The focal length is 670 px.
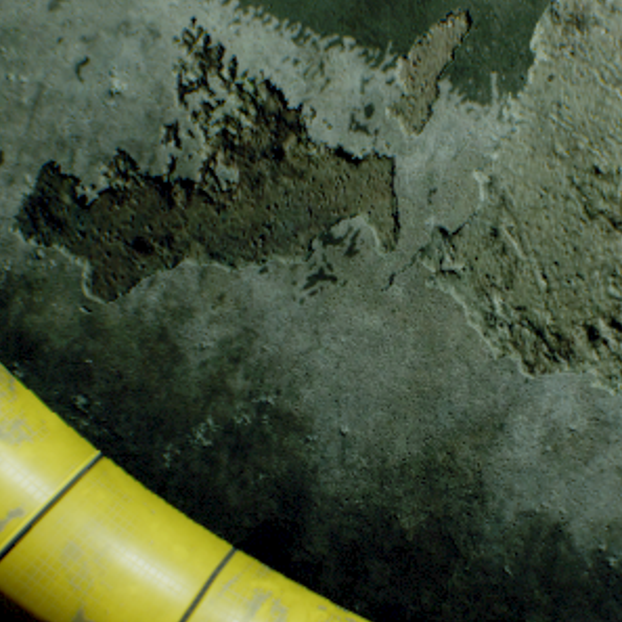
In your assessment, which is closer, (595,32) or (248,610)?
(248,610)

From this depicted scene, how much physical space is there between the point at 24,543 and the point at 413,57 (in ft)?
5.33

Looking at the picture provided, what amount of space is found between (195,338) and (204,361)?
0.25ft

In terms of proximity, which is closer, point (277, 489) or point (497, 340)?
point (497, 340)

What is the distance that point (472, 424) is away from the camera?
1.85 m

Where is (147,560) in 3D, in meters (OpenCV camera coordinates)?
(-0.38, 0.61, 1.63)

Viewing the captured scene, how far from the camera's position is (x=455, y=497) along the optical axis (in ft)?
6.04

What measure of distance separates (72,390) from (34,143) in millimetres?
745

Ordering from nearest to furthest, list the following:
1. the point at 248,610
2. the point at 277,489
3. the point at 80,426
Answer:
the point at 248,610 → the point at 277,489 → the point at 80,426

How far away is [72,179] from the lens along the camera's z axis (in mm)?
2207

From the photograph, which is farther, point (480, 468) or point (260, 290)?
point (260, 290)

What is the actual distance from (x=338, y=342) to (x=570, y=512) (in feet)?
2.72

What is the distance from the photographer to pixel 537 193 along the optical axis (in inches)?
72.6

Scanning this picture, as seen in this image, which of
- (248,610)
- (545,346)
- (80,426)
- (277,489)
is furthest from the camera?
(80,426)

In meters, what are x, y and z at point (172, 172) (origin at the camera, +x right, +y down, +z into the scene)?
(-0.39, -0.40, 2.17)

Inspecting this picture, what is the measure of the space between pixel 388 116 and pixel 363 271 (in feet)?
1.48

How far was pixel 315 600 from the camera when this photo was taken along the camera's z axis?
1700 millimetres

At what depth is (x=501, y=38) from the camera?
1.92 metres

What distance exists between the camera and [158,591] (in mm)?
1599

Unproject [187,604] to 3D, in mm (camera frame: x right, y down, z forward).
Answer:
(-288, 708, 1595)

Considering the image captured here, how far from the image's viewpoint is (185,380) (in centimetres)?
215

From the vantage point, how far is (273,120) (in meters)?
2.12

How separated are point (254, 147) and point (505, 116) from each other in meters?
0.75
